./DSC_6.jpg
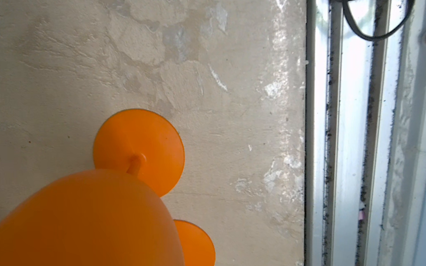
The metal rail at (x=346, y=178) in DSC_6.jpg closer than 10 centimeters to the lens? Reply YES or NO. NO
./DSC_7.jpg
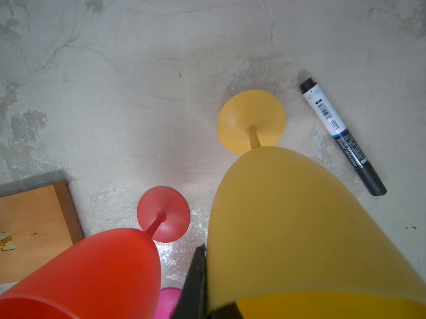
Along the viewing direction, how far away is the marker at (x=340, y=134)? 19.9 centimeters
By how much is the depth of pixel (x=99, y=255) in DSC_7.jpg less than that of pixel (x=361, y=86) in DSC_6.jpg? 11.9 centimeters
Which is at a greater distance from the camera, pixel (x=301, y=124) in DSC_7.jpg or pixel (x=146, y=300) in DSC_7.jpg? pixel (x=301, y=124) in DSC_7.jpg
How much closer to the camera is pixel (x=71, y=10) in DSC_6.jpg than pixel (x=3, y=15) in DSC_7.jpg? 3.5 centimeters
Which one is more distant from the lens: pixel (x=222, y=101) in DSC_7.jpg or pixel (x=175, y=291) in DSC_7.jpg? pixel (x=175, y=291) in DSC_7.jpg
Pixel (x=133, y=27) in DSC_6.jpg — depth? 19.5 centimeters
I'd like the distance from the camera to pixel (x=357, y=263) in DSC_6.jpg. 28.3 centimeters
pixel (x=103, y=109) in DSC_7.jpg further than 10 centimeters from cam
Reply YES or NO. YES
